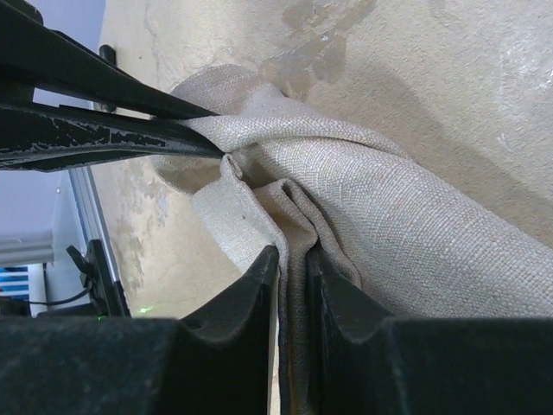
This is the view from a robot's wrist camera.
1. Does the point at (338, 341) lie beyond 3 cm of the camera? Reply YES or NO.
YES.
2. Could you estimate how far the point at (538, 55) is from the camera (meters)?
Approx. 0.093 m.
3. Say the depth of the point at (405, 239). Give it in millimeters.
Approx. 103 mm.
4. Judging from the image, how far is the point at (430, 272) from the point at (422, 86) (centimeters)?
Approx. 6.0 cm.
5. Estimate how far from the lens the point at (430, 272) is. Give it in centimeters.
Approx. 10.1 cm.
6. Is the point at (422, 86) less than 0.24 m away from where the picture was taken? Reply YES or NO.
YES.
